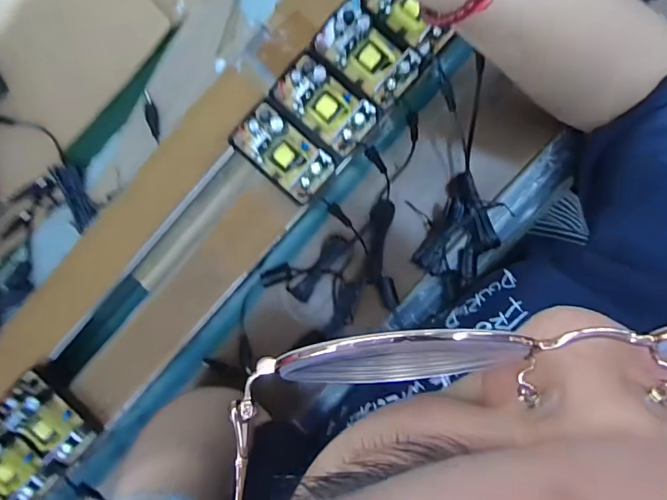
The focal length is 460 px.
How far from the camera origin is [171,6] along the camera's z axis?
411 millimetres

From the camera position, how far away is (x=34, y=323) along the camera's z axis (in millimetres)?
374

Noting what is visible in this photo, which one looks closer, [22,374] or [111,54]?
[22,374]

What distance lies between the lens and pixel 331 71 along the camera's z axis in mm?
356

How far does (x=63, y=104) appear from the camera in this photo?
457 millimetres

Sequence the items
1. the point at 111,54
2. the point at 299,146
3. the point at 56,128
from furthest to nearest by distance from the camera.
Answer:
the point at 111,54 > the point at 56,128 > the point at 299,146

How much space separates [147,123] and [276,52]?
13.4 cm

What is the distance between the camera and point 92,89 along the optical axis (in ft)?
1.588

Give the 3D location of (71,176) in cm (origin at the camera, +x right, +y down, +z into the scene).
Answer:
(-23.8, -6.7, 41.1)

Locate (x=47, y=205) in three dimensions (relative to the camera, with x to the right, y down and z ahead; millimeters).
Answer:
(-269, -42, 426)

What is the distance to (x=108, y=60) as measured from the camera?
49.5cm

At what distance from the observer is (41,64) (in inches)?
17.58

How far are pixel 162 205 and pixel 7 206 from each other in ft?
0.544

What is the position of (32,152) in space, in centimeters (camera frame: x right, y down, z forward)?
(-29.3, -9.5, 44.0)

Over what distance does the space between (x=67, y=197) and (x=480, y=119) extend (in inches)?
17.17

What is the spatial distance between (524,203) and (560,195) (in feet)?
0.106

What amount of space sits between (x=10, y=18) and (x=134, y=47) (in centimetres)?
11.6

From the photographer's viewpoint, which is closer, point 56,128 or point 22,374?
point 22,374

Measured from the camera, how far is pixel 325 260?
0.415 m

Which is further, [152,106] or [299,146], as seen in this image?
[152,106]

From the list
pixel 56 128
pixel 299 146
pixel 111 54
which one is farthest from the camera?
pixel 111 54

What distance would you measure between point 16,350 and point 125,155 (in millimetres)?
186

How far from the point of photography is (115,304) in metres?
0.401
